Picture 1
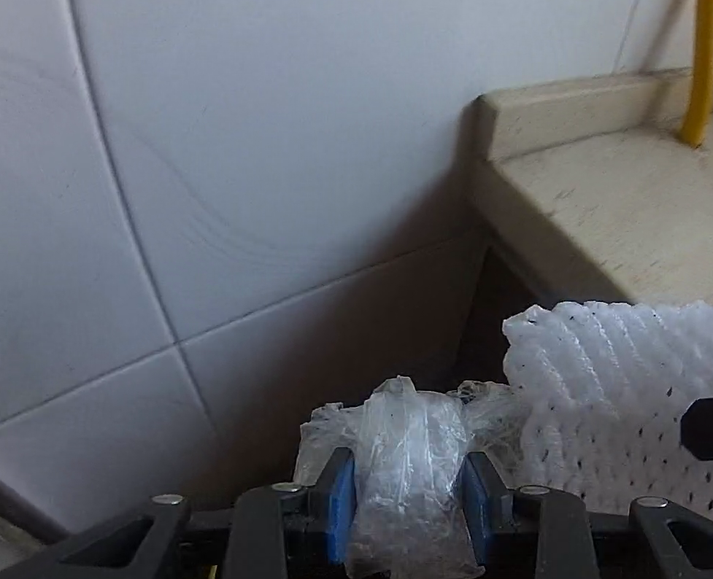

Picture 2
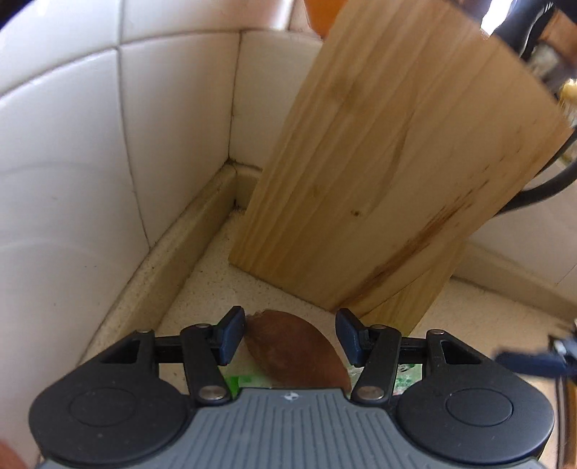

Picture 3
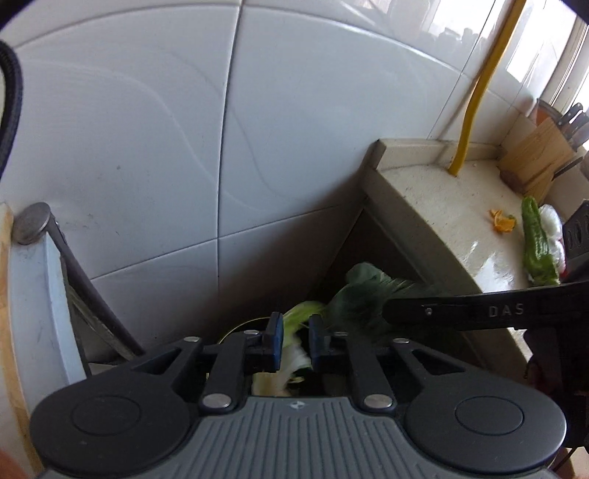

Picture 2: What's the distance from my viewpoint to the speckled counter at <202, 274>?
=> About 8.1 inches
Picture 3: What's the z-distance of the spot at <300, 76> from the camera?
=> About 7.9 inches
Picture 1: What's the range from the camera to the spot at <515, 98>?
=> About 11.7 inches
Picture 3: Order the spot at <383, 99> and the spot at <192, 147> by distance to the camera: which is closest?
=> The spot at <192, 147>
